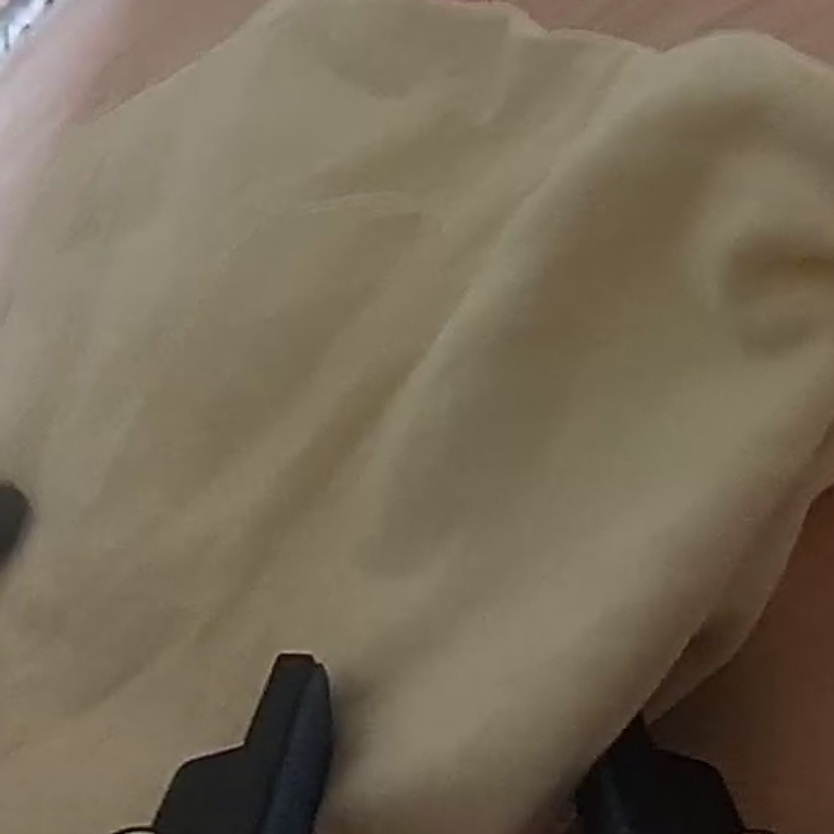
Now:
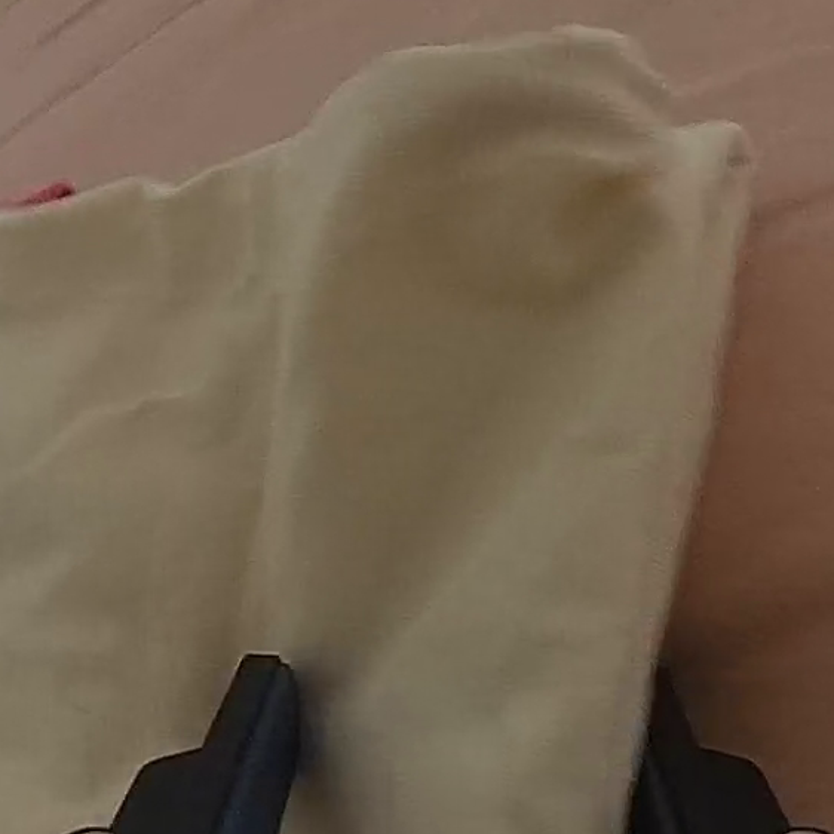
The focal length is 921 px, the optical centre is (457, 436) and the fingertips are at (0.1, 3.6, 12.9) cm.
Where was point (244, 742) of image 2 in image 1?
[283, 742]
